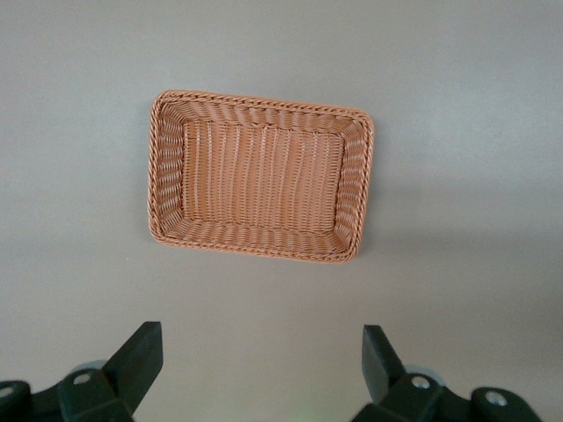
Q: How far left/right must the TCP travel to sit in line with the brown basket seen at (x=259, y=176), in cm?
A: 3.4 centimetres to the left
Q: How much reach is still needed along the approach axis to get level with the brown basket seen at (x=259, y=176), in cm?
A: About 43.5 centimetres
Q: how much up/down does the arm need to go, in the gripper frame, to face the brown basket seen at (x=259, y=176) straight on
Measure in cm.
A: 9.1 centimetres up
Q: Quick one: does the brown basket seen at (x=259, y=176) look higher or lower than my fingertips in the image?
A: Higher
